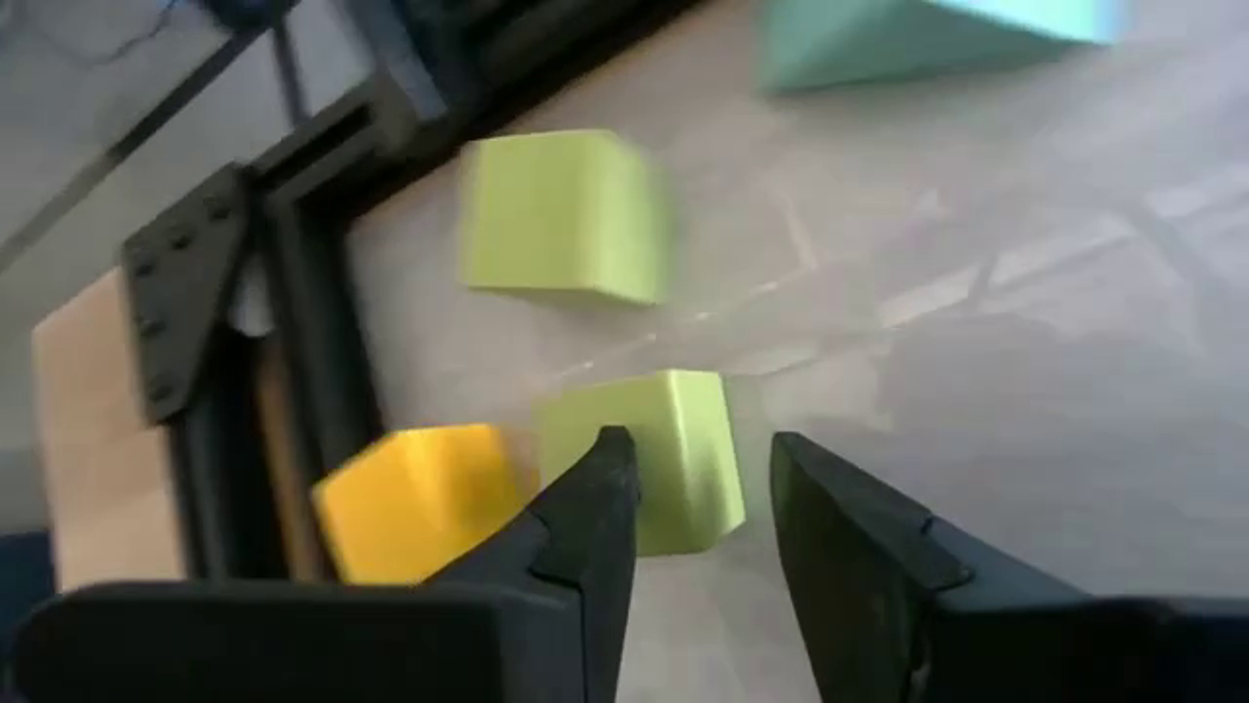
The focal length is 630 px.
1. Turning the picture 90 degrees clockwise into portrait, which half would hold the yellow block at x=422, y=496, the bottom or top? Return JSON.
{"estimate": "top"}
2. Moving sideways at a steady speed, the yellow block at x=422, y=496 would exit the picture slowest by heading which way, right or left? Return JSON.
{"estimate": "right"}
